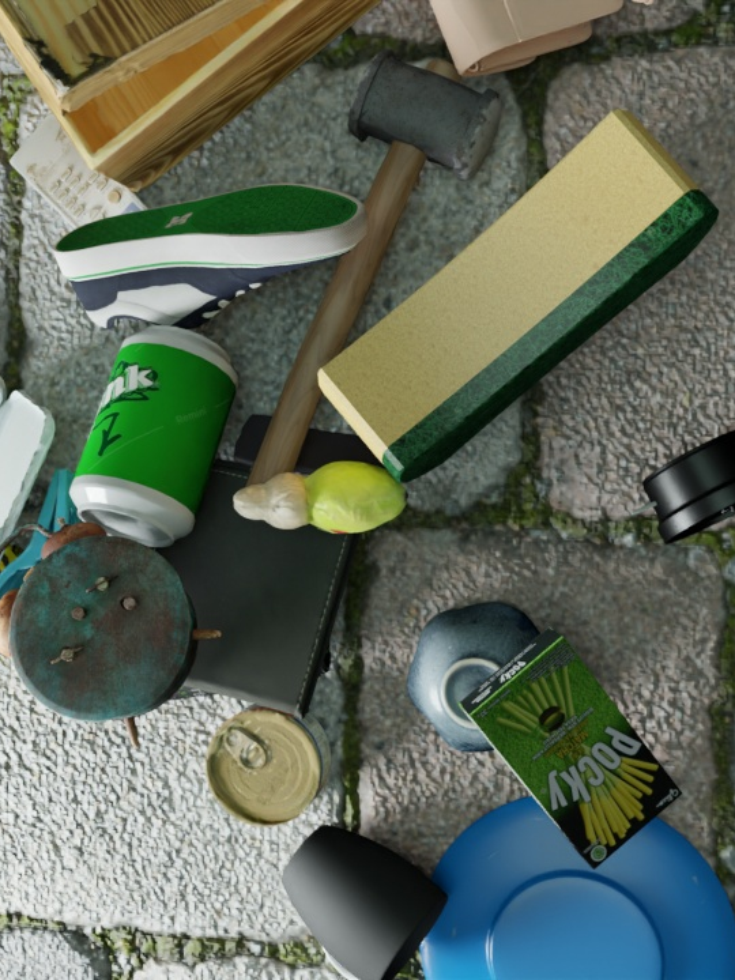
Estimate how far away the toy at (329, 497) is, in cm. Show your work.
Endpoints: (233, 497), (406, 497)
True size ≈ 11.5 cm
Size in pixels = 406 − 233 = 173 px
Focal length ≈ 1250 px
Depth = focal length × true size / size in pixels = 1250 × 11.5 / 173 = 83.1 cm
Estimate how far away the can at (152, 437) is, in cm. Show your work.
Endpoints: (187, 330), (122, 537)
True size ≈ 15.1 cm
Size in pixels = √((187 − 122)² + (537 − 330)²) = 217 px
Depth = focal length × true size / size in pixels = 1250 × 15.1 / 217 = 87.0 cm
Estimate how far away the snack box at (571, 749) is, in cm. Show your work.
Endpoints: (505, 663), (639, 830)
True size ≈ 14.4 cm
Size in pixels = √((639 − 505)² + (830 − 663)²) = 214 px
Depth = focal length × true size / size in pixels = 1250 × 14.4 / 214 = 84.1 cm
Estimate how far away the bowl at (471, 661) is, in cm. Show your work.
Endpoints: (510, 603), (449, 745)
True size ≈ 10.7 cm
Size in pixels = √((510 − 449)² + (745 − 603)²) = 155 px
Depth = focal length × true size / size in pixels = 1250 × 10.7 / 155 = 86.3 cm
